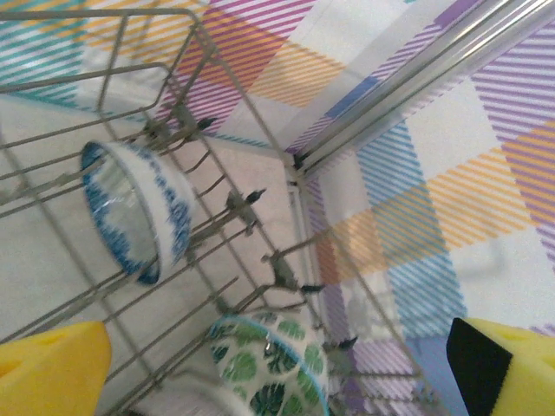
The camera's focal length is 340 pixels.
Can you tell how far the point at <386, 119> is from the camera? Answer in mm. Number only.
453
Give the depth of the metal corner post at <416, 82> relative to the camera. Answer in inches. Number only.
15.8
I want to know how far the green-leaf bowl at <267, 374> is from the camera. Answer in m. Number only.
0.257
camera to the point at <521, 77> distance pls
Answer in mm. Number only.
335
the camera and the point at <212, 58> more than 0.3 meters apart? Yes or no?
Yes
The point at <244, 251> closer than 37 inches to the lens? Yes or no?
Yes
